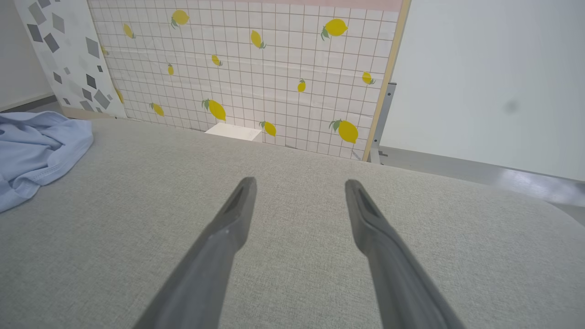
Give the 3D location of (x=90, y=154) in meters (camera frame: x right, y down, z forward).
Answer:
(-0.359, -0.018, 0.387)

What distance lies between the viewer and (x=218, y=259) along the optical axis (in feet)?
0.233

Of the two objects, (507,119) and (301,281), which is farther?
(507,119)

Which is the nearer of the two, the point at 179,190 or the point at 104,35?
the point at 179,190

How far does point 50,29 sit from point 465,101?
1947mm

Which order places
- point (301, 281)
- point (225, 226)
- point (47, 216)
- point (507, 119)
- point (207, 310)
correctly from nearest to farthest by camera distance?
1. point (207, 310)
2. point (225, 226)
3. point (301, 281)
4. point (47, 216)
5. point (507, 119)

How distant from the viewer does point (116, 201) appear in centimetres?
29.3

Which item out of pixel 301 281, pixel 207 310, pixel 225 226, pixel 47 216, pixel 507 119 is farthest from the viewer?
pixel 507 119

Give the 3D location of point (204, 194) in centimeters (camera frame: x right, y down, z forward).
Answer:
(-12.4, 4.2, 31.2)

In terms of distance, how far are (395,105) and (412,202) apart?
2.496ft

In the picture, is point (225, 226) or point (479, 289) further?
point (479, 289)

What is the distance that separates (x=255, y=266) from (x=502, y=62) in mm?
1087

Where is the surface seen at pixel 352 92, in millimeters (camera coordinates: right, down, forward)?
(218, -266, 827)

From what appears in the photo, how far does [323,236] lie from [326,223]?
0.022 metres

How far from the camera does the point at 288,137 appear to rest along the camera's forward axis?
1003 millimetres

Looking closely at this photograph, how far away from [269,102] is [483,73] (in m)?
0.830

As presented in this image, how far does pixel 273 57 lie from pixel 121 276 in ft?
2.663

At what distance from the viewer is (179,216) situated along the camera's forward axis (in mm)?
278

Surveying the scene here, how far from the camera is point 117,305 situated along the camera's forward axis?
7.67 inches

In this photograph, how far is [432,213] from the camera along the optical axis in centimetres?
31.3

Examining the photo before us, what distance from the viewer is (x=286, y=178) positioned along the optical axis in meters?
0.359

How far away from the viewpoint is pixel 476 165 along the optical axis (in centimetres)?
101.4

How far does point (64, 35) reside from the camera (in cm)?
101.9
